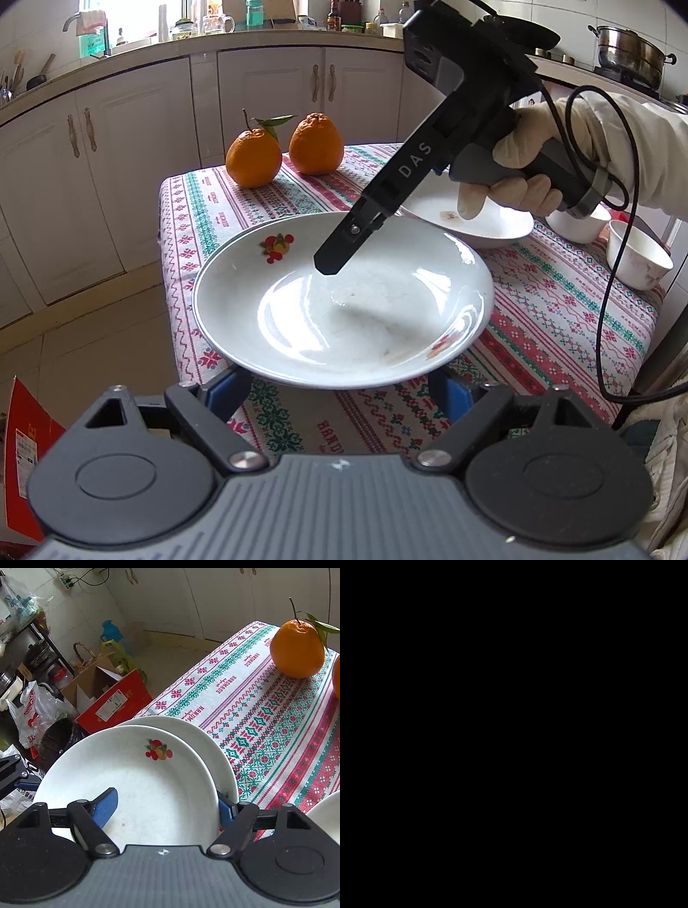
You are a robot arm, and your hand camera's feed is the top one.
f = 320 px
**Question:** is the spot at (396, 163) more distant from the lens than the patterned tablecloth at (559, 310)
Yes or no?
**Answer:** no

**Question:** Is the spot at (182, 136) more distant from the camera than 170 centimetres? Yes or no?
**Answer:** no

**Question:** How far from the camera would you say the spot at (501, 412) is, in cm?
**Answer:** Looks like 7.6 centimetres.

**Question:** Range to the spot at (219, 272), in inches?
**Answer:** Close to 7.1 inches.

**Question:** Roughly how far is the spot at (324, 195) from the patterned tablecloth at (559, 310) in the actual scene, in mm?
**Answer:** Straight line: 303 millimetres.

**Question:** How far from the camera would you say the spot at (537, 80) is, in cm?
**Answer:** Estimated at 12.1 centimetres.

